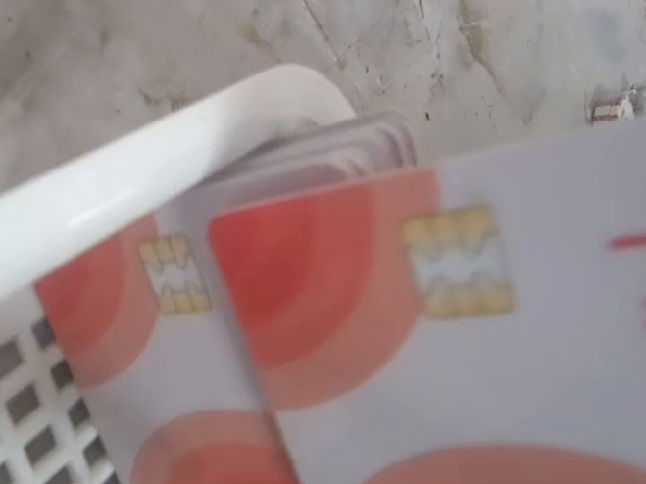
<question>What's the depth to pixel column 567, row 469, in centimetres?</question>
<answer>Around 8.1 centimetres</answer>
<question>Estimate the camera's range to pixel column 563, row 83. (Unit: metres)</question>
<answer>Around 0.344 metres</answer>
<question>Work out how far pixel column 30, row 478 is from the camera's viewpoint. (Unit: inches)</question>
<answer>Around 3.8 inches</answer>
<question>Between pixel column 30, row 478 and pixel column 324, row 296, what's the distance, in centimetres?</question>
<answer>Around 5.8 centimetres</answer>
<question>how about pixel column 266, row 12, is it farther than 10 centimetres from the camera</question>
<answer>Yes</answer>
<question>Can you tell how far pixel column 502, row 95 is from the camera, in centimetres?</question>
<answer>Around 28.2 centimetres</answer>
